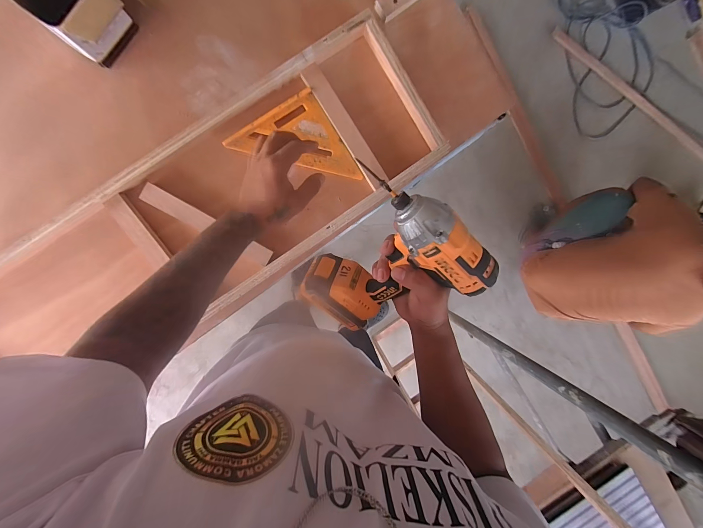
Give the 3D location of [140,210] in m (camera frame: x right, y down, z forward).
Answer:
(-0.377, -0.096, 0.530)

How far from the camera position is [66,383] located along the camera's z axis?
0.244 m

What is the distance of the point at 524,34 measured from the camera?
1455 mm

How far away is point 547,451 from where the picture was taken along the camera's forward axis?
2.457ft

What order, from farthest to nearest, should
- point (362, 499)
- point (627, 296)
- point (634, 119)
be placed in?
1. point (634, 119)
2. point (627, 296)
3. point (362, 499)

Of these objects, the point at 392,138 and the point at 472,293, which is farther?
the point at 392,138

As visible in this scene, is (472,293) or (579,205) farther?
(579,205)

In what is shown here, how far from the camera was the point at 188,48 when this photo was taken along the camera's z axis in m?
0.512

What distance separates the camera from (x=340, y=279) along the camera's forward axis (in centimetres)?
41.3

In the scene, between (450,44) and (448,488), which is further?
(450,44)

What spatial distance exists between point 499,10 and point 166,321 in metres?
1.981

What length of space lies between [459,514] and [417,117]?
0.567 m

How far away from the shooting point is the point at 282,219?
0.425m

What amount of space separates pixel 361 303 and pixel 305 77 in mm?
410

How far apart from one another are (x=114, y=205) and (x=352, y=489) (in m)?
0.573

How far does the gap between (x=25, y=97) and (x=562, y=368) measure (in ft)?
7.438

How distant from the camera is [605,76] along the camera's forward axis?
4.785 feet

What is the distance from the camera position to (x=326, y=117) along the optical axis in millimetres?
539

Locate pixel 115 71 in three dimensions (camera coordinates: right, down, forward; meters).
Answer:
(-0.398, -0.324, 0.499)

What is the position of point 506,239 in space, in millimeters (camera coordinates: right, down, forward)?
(820, -129, 1569)

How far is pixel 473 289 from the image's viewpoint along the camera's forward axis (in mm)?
331

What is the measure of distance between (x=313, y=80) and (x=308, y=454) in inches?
21.98

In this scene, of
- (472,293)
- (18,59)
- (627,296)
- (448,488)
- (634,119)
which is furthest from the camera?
(634,119)
